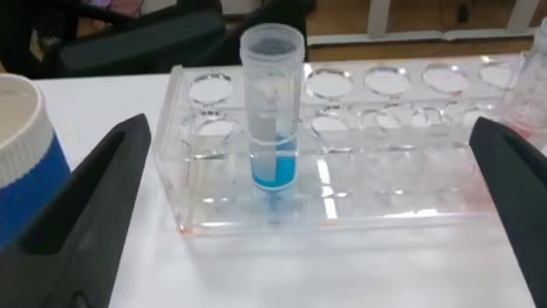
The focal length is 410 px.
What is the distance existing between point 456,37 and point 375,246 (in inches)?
66.88

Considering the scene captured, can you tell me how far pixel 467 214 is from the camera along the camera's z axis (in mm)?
261

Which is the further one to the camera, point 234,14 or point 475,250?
point 234,14

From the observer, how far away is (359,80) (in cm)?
25.4

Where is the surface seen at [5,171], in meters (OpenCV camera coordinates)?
(-0.130, 0.009, 0.199)

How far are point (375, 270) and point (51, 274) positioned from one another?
0.20m

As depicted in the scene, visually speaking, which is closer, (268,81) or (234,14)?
(268,81)

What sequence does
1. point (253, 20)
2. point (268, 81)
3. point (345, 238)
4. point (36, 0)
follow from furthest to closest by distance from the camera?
point (36, 0) > point (253, 20) > point (345, 238) > point (268, 81)

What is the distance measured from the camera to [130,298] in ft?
0.76

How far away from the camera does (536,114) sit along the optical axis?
0.727 ft

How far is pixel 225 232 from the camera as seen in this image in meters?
0.26

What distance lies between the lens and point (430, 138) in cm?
22.3

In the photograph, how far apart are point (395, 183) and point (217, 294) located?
0.407 ft

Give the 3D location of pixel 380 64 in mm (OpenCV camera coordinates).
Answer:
(69, -58, 262)

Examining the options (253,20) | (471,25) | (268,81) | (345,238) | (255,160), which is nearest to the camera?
(268,81)

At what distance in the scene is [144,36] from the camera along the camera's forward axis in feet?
1.74

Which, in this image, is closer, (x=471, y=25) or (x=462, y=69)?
(x=462, y=69)

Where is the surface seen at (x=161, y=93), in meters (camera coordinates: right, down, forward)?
(-0.099, -0.054, 0.363)

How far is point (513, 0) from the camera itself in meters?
1.95

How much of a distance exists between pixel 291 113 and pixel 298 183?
2.20 inches

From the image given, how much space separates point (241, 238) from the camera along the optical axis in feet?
0.84

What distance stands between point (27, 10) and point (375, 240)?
833mm

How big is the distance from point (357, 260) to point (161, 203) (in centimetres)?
13.3
